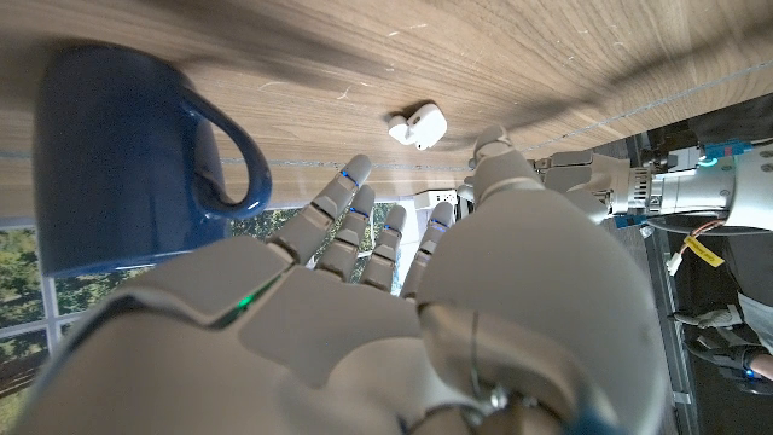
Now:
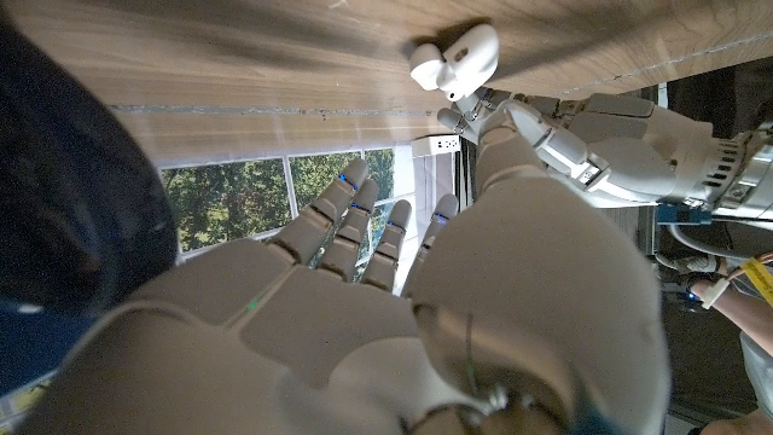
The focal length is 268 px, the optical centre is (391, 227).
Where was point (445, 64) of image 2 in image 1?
[408, 126]
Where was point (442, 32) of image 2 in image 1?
[405, 108]
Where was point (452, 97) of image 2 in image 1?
[420, 147]
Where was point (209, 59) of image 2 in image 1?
[268, 127]
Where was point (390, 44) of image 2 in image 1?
[375, 116]
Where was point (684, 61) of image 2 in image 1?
[611, 122]
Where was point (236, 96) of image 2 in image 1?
[278, 151]
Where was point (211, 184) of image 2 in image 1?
[246, 226]
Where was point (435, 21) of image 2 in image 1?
[399, 103]
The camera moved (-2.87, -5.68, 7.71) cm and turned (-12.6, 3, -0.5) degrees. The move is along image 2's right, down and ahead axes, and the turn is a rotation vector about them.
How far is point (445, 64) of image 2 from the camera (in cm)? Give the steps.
Same point in image 1: (408, 126)
Lens distortion: small, but non-square pixels can throw off triangulation
Depth ≈ 16.9 cm
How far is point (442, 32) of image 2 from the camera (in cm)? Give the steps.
Same point in image 1: (405, 108)
Lens distortion: small, but non-square pixels can throw off triangulation
Depth ≈ 16.3 cm
